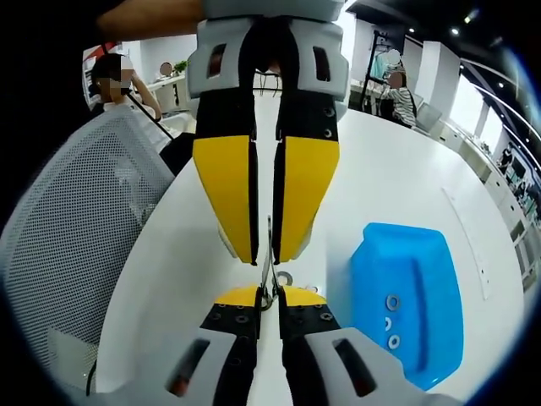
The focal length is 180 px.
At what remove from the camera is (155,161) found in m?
0.230

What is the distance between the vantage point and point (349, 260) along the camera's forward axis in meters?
0.177

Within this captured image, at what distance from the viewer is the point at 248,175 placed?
0.057 m

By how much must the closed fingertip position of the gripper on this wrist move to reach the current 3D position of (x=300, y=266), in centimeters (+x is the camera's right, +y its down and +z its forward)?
(2.5, -0.1, 4.7)

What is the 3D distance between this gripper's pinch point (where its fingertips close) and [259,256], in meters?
0.057

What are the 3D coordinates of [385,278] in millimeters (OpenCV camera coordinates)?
(126, 79, 157)

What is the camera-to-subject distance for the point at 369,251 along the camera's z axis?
5.15 inches

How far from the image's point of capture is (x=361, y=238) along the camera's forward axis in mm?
197

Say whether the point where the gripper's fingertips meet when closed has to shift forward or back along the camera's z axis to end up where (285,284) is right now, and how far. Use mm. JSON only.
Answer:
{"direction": "forward", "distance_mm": 33}

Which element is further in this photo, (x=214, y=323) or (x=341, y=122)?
(x=341, y=122)

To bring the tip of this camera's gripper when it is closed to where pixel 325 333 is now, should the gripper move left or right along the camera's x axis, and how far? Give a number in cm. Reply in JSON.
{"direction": "right", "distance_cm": 1.7}

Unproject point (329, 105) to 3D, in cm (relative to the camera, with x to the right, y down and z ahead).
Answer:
(2.3, -4.0, 5.9)

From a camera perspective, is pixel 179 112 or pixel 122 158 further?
pixel 179 112

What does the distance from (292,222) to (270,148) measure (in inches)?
11.30

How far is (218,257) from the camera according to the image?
175mm

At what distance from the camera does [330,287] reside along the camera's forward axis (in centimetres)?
15.7

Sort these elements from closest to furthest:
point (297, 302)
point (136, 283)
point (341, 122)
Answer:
point (297, 302) → point (136, 283) → point (341, 122)

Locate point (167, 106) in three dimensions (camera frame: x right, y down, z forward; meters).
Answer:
(-2.091, -2.011, 2.750)

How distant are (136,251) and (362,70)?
4.321 m

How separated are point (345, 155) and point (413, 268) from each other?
0.812 feet

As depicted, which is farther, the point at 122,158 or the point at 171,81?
the point at 171,81

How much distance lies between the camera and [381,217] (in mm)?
220

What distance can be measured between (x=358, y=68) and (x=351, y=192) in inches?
163.09

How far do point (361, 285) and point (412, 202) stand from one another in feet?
0.718

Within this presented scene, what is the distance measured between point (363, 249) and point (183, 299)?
17.6 cm

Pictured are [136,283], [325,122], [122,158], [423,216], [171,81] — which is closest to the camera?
[325,122]

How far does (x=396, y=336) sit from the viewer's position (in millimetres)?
109
